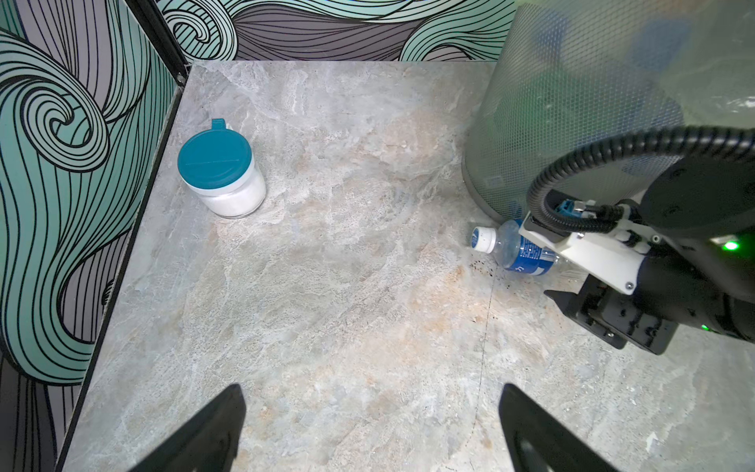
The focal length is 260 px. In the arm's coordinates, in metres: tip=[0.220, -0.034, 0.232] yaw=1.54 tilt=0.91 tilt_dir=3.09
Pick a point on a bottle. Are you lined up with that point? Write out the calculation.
Bottle: at (520, 256)
Where the gripper would land if it went straight down: (364, 384)
Gap right in the picture ≈ 0.184 m
Gap up in the picture ≈ 0.126 m
Picture right, in the arm's axes = (cos(yaw), sin(yaw)) = (cos(1.54), sin(1.54)) = (0.031, 1.000)
Picture up, in the arm's axes = (-sin(yaw), cos(yaw)) = (-1.000, 0.031)
Move = gap right × picture right + gap up × picture up = 0.184 × (0.031, 1.000) + 0.126 × (-1.000, 0.031) = (-0.120, 0.188) m
Goal = tip + move = (0.220, -0.034) + (-0.120, 0.188) = (0.100, 0.154) m
Distance to move = √((-0.120)² + 0.188²) = 0.223 m
Lined up (within 0.02 m)? 0.223 ≥ 0.02, so no
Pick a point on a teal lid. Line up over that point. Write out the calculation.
Teal lid: at (216, 154)
Where the gripper would land if it went straight down: (364, 384)
Gap right in the picture ≈ -0.181 m
Gap up in the picture ≈ 0.238 m
Picture right, in the arm's axes = (cos(yaw), sin(yaw)) = (cos(1.54), sin(1.54)) = (0.031, 1.000)
Picture up, in the arm's axes = (-sin(yaw), cos(yaw)) = (-1.000, 0.031)
Move = gap right × picture right + gap up × picture up = -0.181 × (0.031, 1.000) + 0.238 × (-1.000, 0.031) = (-0.244, -0.174) m
Goal = tip + move = (0.220, -0.034) + (-0.244, -0.174) = (-0.024, -0.208) m
Distance to move = √((-0.244)² + (-0.174)²) = 0.300 m
Already lined up (within 0.02 m)? 0.300 ≥ 0.02, so no
